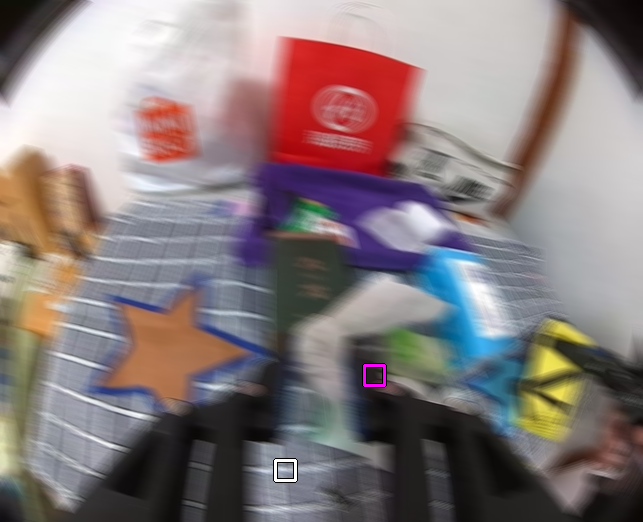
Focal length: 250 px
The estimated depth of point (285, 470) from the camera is 164 millimetres.
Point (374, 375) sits 86 millimetres from the camera.
